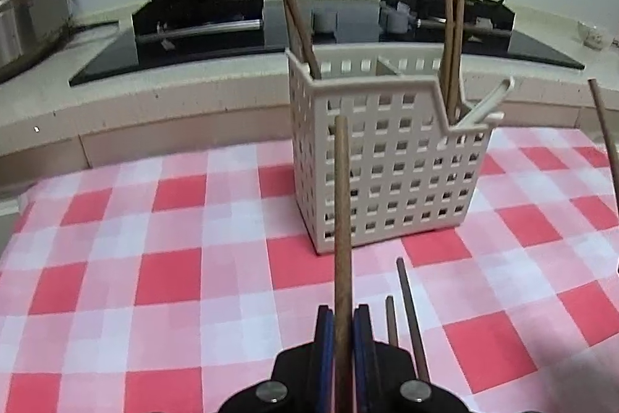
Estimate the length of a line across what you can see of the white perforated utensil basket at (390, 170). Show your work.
Real size: about 15.8 cm
Edge pixels: (391, 47), (402, 234)
Size in the image = sqrt((402 - 391)^2 + (234 - 47)^2) = 187 px
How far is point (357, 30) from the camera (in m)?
0.51
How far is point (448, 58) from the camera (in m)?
0.30
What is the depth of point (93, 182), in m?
0.38
